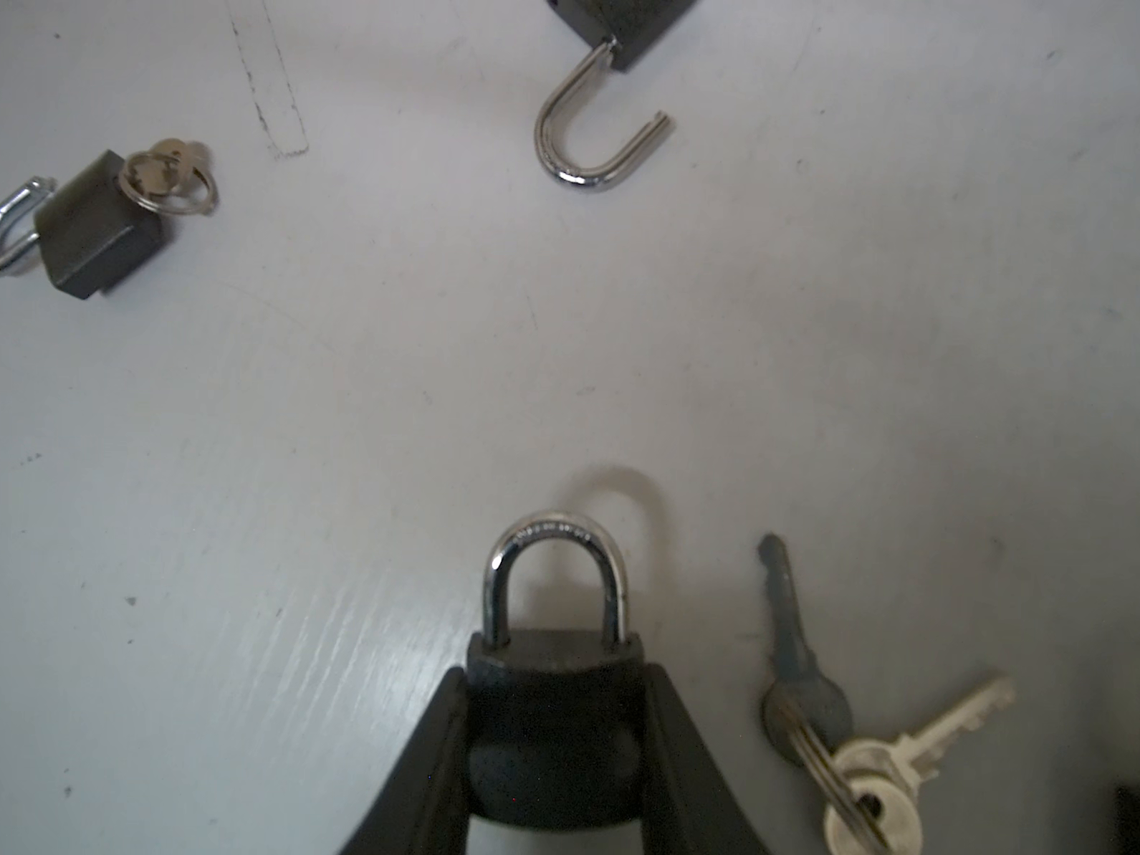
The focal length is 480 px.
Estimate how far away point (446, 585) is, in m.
0.11
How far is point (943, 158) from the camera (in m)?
0.10
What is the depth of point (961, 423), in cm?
9.6
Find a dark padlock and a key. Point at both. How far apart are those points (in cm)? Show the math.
Dark padlock: pixel (556, 685), depth ≈ 7.6 cm
Key: pixel (800, 679), depth ≈ 9.3 cm
Offset in the image plane ≈ 4.7 cm
Depth offset = 9.3 − 7.6 = 1.7 cm
Total distance = √(offset in the image plane² + depth offset²) = √(4.7² + 1.7²) = 5.0 cm
